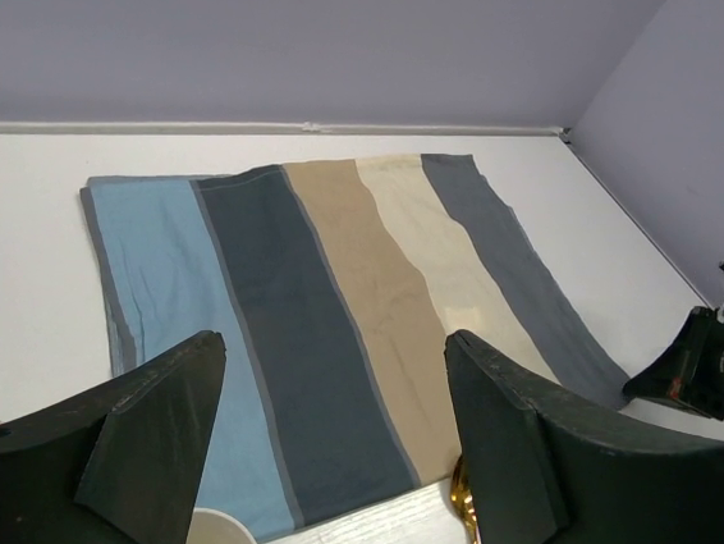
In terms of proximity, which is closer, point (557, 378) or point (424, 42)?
point (557, 378)

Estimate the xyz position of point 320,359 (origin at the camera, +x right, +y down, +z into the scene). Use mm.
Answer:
(-41, 84, 485)

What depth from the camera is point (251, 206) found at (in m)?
0.583

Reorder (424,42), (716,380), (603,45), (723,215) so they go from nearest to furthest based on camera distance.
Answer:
1. (716,380)
2. (424,42)
3. (723,215)
4. (603,45)

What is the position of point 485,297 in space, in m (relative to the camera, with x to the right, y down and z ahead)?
(0.151, 0.031, 0.616)

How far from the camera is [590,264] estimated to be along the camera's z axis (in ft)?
2.387

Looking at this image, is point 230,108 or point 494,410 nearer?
point 494,410

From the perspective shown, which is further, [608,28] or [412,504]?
[608,28]

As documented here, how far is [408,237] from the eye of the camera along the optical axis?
0.640 m

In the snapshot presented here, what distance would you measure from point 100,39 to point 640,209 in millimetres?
869

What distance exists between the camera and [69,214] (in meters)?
0.516

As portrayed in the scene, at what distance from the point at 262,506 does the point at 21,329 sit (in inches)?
10.16

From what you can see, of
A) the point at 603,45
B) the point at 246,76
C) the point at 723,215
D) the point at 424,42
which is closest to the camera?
the point at 246,76

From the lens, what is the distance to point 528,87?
0.867 metres

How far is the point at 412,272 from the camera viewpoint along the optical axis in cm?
60.2

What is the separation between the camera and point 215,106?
0.673m

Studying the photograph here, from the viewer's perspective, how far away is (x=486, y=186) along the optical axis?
766mm

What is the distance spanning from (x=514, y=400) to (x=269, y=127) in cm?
68.3

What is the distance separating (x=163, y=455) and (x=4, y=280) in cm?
45.0

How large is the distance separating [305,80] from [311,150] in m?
0.095

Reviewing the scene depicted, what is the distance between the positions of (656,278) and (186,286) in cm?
67.3

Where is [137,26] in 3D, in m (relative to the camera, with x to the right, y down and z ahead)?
(-0.252, -0.275, 0.557)

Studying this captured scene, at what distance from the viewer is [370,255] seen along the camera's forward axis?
0.593 metres
